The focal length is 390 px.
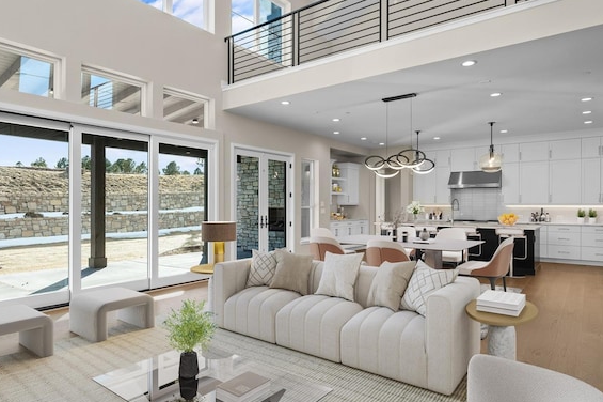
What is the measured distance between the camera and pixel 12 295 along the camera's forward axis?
4.33 metres

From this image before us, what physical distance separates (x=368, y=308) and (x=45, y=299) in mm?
3856

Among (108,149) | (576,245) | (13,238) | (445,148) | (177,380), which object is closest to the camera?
(177,380)

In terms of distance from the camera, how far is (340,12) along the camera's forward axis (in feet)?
31.4

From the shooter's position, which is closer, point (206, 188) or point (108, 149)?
point (108, 149)

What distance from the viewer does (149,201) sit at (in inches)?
221

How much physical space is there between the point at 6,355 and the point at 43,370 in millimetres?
586

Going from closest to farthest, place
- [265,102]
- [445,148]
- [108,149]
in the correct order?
[108,149] < [265,102] < [445,148]

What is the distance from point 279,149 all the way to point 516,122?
14.9 ft

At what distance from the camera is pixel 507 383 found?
1.49m

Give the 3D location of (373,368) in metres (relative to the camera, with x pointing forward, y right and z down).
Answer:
(2.80, 0.52, 1.21)

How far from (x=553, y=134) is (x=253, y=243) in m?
6.81

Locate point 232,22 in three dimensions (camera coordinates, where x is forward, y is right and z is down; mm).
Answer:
(6981, -1247, -3181)

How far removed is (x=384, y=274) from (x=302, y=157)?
542cm

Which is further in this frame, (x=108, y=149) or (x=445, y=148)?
(x=445, y=148)

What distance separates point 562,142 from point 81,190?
9.13m

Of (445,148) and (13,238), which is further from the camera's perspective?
(445,148)

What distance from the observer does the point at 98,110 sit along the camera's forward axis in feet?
16.0

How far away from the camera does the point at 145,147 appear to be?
5.56 m

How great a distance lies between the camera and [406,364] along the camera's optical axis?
2.66 meters

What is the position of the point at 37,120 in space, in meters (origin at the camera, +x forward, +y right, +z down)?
(4.41, -3.03, -0.93)

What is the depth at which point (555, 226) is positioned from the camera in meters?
8.29

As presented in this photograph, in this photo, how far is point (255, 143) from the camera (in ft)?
23.6
